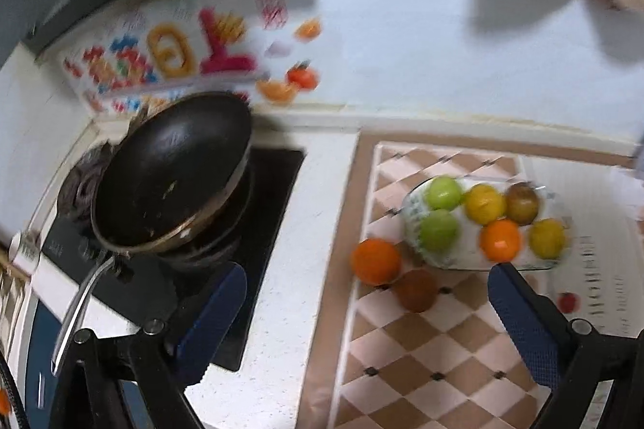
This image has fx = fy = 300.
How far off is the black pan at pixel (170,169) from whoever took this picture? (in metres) I'd say 0.445 metres.
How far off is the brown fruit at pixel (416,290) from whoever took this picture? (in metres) I'd say 0.326 metres.
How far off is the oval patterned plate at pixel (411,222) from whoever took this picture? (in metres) I'd say 0.418 metres.
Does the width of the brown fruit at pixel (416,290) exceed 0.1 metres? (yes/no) No
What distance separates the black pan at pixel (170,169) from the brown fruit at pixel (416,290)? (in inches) Just about 17.7 inches.
